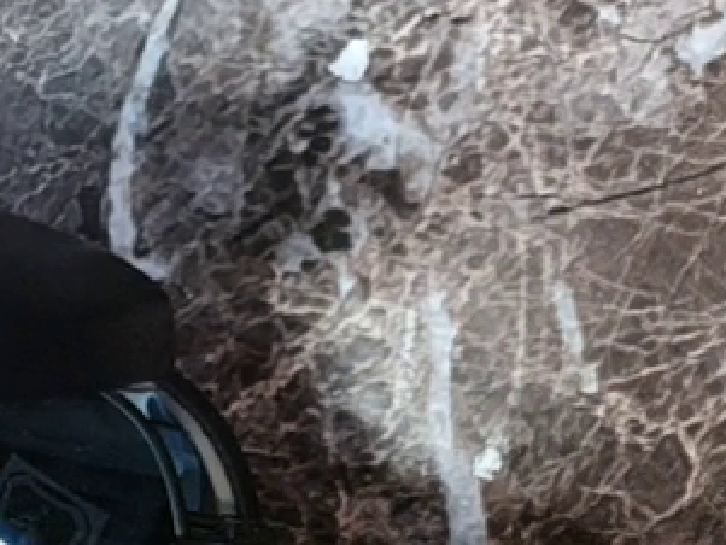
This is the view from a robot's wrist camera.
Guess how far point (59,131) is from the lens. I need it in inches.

4.9 in or so.

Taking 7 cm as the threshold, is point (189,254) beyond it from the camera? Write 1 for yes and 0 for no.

1

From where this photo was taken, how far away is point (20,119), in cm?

Approximately 12.7 cm.

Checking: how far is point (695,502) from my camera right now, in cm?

That's 9.5 cm.

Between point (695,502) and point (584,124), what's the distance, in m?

Around 0.048 m, point to point.

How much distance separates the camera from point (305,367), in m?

The camera is 0.111 m from point (305,367).

